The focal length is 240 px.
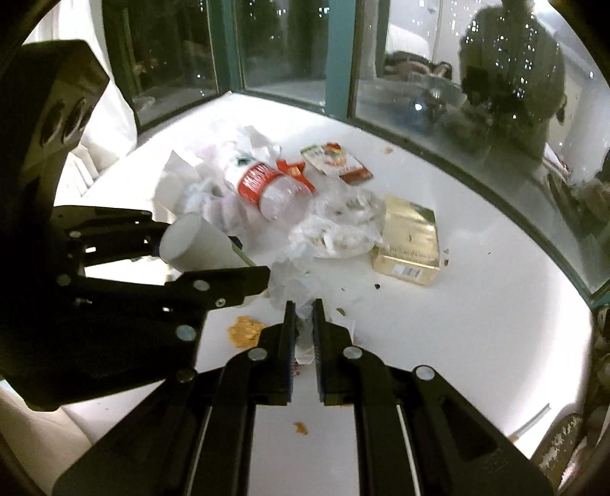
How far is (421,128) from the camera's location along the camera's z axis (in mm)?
396

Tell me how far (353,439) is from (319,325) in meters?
0.164

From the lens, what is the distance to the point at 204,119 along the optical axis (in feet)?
1.843

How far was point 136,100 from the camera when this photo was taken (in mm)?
498

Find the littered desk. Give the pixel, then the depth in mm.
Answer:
[476, 305], 235 mm

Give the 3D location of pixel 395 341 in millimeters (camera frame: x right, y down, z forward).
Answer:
(99, 93, 220)

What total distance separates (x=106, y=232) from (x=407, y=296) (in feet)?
0.929

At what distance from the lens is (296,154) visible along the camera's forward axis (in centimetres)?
41.7

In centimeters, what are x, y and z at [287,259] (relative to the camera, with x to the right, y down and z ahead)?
(-0.9, 0.4, 13.8)

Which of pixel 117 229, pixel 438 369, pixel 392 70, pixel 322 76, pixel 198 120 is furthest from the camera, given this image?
pixel 198 120

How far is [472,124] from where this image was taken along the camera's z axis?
0.988ft

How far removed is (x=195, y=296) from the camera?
0.083m

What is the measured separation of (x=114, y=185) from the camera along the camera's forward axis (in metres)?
0.401

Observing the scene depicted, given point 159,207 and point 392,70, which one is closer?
point 159,207

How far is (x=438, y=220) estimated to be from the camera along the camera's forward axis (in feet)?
1.047

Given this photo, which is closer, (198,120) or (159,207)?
(159,207)

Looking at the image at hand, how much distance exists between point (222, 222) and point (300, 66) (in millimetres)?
538

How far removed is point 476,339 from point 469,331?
15 millimetres
